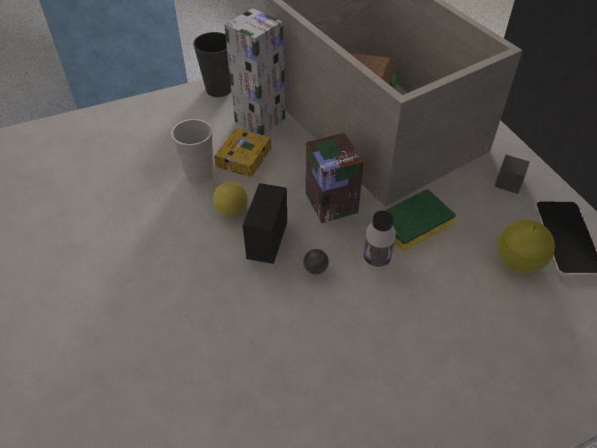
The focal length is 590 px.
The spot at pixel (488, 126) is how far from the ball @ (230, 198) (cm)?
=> 47.7 cm
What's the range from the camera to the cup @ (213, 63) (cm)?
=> 114.9 cm
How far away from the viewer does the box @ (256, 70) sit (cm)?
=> 102.8 cm
